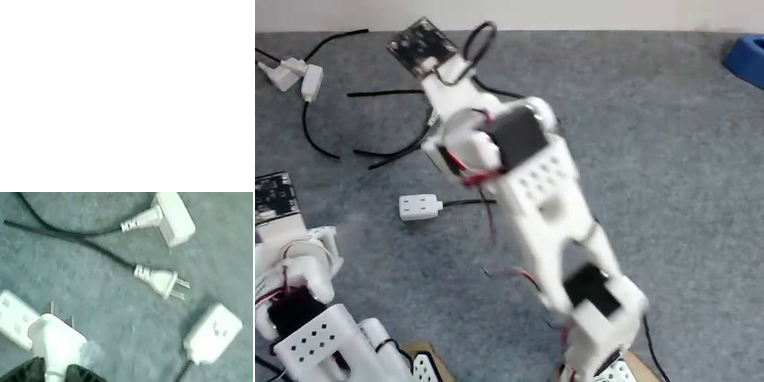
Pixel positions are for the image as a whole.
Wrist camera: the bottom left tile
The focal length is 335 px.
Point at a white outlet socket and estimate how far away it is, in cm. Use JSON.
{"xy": [4, 316], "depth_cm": 28.2}
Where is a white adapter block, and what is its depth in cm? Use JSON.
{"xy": [172, 217], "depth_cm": 30.3}
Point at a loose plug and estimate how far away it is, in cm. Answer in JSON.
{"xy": [159, 281], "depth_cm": 31.0}
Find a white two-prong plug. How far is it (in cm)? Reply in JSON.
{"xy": [56, 340], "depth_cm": 14.1}
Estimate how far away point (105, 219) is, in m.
0.33
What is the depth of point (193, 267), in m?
0.33
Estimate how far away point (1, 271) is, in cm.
30.9
